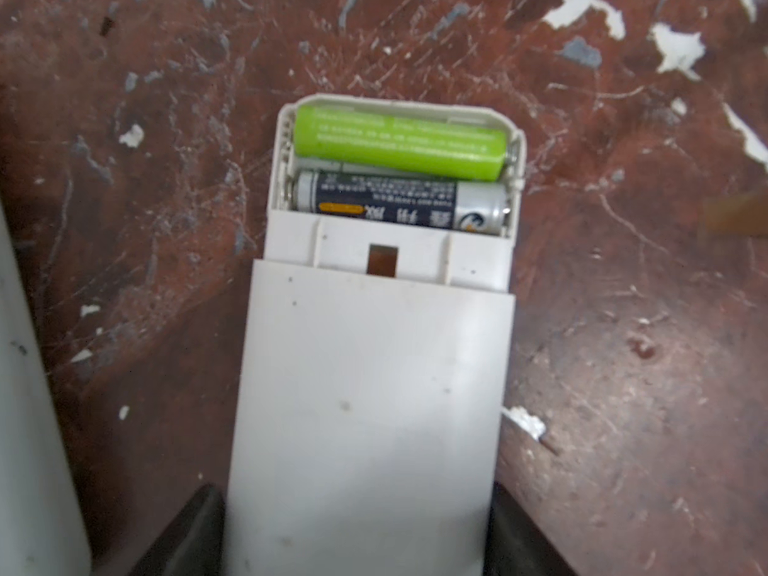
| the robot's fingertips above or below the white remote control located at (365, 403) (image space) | below |
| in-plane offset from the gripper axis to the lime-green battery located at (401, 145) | 0.011 metres to the right, 0.070 metres up |
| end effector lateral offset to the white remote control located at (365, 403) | 0.003 metres to the right |
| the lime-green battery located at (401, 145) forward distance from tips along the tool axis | 0.024 metres |
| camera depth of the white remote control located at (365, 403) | 0.080 metres |
